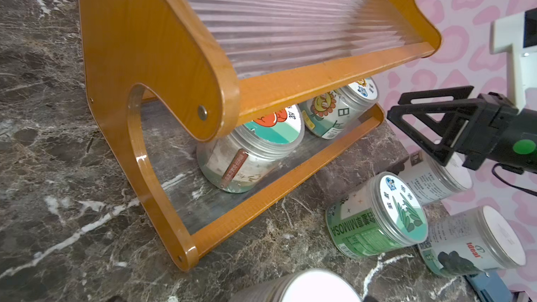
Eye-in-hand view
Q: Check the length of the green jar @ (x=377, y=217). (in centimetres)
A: 11.1
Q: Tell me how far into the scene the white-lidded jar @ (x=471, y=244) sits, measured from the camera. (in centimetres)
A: 34.3
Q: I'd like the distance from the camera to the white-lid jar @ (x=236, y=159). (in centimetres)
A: 21.7
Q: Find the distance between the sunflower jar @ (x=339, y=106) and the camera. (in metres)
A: 0.339
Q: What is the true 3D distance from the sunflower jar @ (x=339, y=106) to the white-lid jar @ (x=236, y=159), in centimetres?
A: 20.5
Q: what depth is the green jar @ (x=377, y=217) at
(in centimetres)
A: 26.6
